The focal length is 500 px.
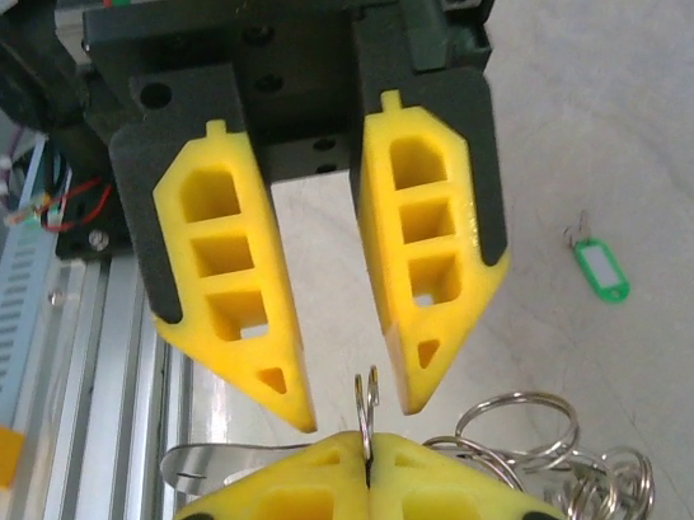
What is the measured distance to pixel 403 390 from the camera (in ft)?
0.348

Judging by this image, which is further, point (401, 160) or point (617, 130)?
point (617, 130)

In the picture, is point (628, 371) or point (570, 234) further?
point (570, 234)

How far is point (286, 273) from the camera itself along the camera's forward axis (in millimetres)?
109

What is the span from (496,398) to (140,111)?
245 millimetres

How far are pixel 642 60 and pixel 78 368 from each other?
0.505 metres

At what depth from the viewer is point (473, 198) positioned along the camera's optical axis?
0.101 m

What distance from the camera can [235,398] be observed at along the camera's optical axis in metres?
0.307

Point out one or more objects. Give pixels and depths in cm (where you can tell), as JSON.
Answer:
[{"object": "green key", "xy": [603, 271], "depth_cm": 32.0}, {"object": "keyring", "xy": [367, 404]}]

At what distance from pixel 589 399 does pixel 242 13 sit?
274 mm

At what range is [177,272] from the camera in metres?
0.096

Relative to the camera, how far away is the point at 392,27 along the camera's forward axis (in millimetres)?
101

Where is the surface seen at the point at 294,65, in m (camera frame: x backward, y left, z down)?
(-0.112, 0.012, -0.043)

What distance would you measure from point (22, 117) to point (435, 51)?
33.2 centimetres

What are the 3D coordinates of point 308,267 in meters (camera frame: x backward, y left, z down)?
(-0.352, 0.027, 0.005)

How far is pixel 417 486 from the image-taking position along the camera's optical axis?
70 millimetres

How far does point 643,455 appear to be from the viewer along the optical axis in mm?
260

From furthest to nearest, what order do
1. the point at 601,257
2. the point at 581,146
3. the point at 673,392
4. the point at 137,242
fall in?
the point at 581,146 > the point at 601,257 > the point at 673,392 > the point at 137,242
